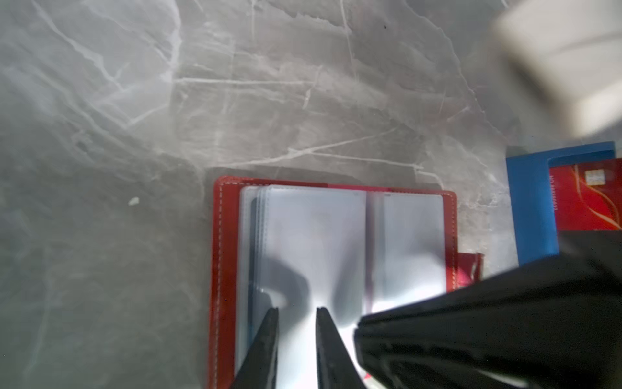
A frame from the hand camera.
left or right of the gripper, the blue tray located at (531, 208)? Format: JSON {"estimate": "right"}
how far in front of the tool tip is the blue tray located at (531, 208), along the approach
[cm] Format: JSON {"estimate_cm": 9.3}
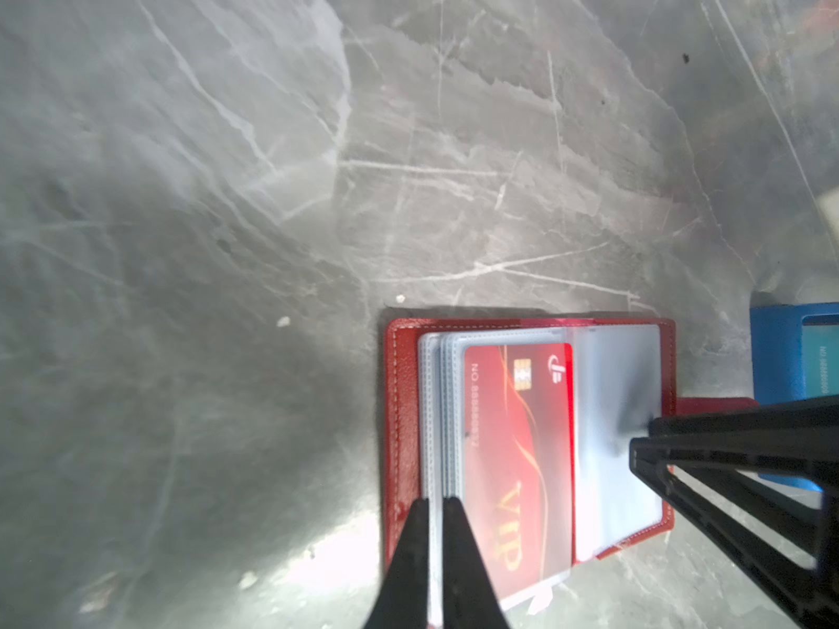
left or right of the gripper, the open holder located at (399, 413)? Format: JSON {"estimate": "left"}
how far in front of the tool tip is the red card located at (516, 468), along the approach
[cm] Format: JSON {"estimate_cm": 3.4}
